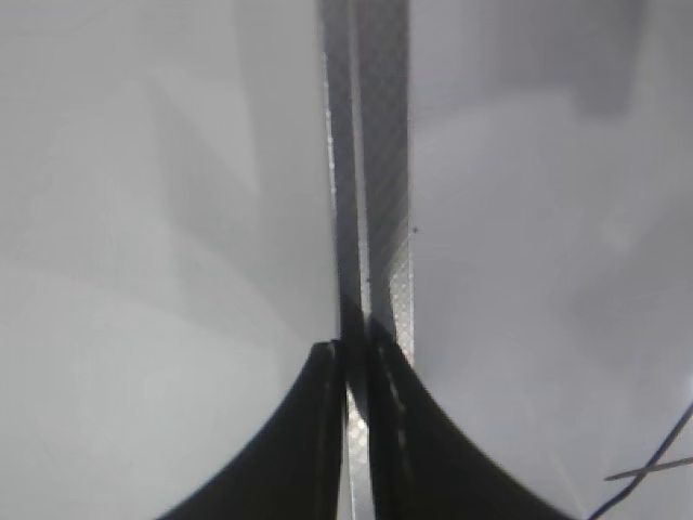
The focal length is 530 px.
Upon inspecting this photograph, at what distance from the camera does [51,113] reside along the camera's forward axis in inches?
4.98

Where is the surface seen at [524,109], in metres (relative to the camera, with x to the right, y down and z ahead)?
(0.035, -0.026, 0.106)

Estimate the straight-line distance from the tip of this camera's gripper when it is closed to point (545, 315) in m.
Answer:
0.04

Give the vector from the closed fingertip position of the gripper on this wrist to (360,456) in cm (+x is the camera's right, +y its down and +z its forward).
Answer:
(0.1, 1.9, 0.7)

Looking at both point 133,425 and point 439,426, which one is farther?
point 133,425

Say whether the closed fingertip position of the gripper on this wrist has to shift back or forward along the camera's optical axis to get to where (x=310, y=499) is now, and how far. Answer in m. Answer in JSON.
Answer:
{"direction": "back", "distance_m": 0.056}

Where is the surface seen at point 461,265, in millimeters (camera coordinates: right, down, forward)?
(25, 5, 116)

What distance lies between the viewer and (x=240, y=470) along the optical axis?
0.07 meters

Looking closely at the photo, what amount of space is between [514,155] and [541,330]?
0.138 feet

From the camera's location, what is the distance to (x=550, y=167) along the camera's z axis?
11.0cm

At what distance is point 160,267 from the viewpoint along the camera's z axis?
5.54 inches

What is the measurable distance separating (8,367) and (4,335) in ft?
0.03

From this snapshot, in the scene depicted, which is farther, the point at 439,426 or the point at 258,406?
the point at 258,406

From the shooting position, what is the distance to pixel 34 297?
0.14 meters

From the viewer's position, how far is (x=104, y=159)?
130mm

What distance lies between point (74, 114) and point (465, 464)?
0.11m

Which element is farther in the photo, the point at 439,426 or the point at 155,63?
the point at 155,63

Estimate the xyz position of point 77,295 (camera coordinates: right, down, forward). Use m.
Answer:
(-0.072, 0.014, 0.143)

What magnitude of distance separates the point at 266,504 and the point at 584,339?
8.9 cm

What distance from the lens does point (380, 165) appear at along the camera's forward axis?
0.10m

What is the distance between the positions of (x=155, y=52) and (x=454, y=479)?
108 millimetres

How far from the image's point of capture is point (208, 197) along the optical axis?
0.13 meters

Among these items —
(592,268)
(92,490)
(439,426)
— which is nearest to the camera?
(439,426)

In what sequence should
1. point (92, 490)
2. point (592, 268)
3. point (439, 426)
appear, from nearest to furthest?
point (439, 426)
point (592, 268)
point (92, 490)

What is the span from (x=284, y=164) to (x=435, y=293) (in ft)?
0.15

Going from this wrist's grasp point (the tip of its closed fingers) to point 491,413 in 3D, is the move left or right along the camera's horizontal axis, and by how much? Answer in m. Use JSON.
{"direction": "right", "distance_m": 0.033}

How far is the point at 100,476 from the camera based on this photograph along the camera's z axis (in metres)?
0.16
